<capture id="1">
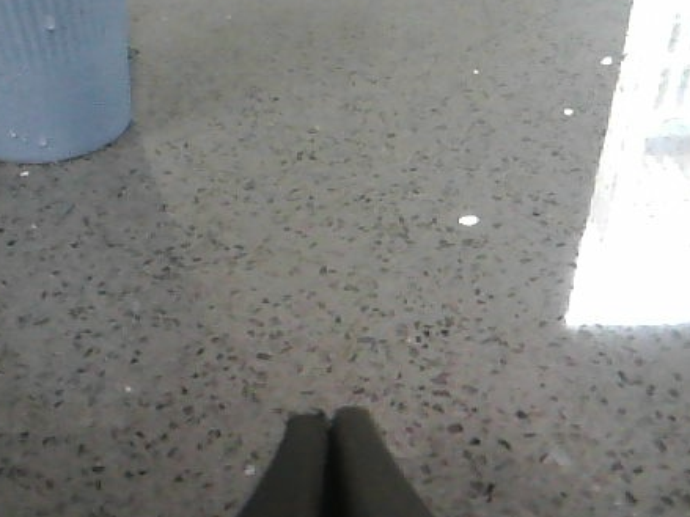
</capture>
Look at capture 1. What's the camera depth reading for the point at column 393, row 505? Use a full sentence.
Relative to the camera, the point at column 393, row 505 sits at a depth of 8cm.
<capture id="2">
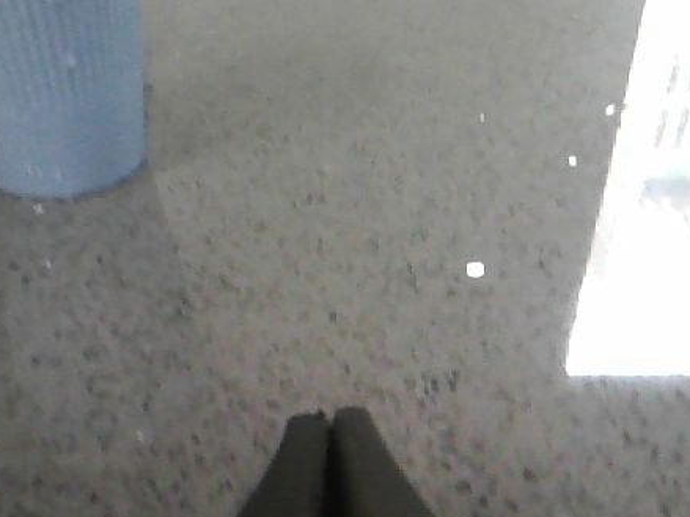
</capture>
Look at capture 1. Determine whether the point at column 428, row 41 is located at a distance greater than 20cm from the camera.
Yes
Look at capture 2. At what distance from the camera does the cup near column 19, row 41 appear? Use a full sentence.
The camera depth at the cup near column 19, row 41 is 22cm.
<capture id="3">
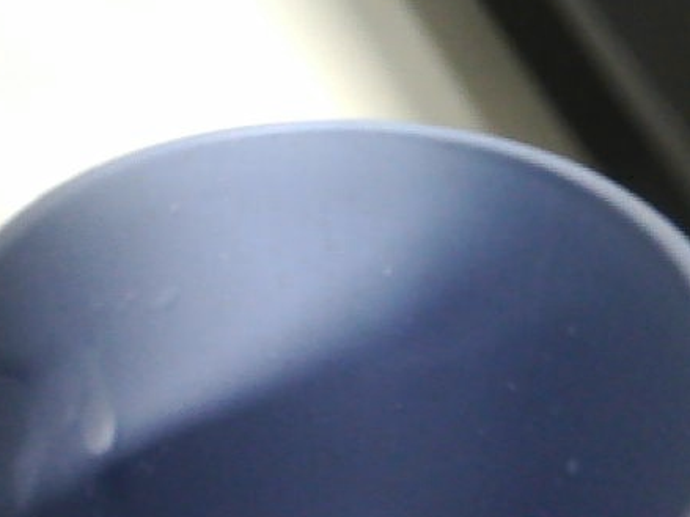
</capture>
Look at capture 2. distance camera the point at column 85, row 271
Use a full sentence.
The camera sees the point at column 85, row 271 at a depth of 23cm.
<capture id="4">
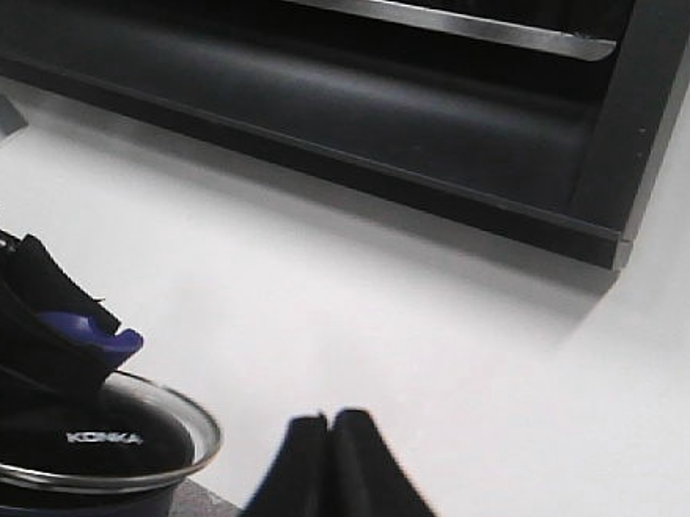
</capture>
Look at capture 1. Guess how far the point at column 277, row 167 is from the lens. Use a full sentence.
The point at column 277, row 167 is at a depth of 25cm.
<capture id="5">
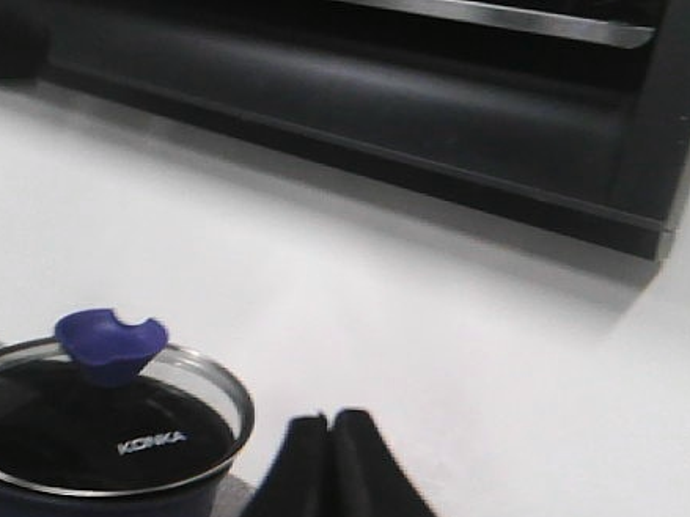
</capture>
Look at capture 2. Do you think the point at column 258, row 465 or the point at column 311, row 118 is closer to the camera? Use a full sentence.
Between the point at column 311, row 118 and the point at column 258, row 465, the nearer to the camera turns out to be the point at column 258, row 465.
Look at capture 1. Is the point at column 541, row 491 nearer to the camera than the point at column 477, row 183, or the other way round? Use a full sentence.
Comparing how far the point at column 477, row 183 and the point at column 541, row 491 are from the camera, the nearer is the point at column 541, row 491.
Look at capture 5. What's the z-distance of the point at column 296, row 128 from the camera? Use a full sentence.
The distance between the lens and the point at column 296, row 128 is 58cm.
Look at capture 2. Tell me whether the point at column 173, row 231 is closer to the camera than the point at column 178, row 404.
No
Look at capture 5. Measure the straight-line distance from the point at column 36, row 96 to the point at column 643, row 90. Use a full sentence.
From the point at column 36, row 96 to the point at column 643, row 90 it is 64cm.
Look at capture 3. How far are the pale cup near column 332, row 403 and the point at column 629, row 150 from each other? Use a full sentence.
The 3D distance between the pale cup near column 332, row 403 and the point at column 629, row 150 comes to 16cm.
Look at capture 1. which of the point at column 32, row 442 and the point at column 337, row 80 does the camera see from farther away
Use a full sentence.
Of the pair the point at column 32, row 442 and the point at column 337, row 80, the one farther out is the point at column 337, row 80.
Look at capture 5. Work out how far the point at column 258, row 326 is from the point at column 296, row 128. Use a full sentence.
Taking depth into account, the point at column 258, row 326 and the point at column 296, row 128 are 20cm apart.
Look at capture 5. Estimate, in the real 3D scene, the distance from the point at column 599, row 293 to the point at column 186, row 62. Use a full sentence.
distance from the point at column 599, row 293 to the point at column 186, row 62 is roughly 39cm
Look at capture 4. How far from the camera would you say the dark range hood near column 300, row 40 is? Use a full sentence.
In camera coordinates, the dark range hood near column 300, row 40 has a depth of 60cm.
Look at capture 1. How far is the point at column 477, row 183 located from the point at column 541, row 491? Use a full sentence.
From the point at column 477, row 183 to the point at column 541, row 491 it is 11cm.
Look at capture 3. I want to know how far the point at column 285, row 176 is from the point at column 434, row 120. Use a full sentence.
The actual distance between the point at column 285, row 176 and the point at column 434, row 120 is close to 21cm.
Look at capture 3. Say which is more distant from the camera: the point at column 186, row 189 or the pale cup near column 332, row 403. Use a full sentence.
Of the two, the point at column 186, row 189 and the pale cup near column 332, row 403, the farther is the pale cup near column 332, row 403.
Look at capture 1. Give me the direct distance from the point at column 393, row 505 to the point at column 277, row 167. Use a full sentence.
The direct distance between the point at column 393, row 505 and the point at column 277, row 167 works out to 18cm.
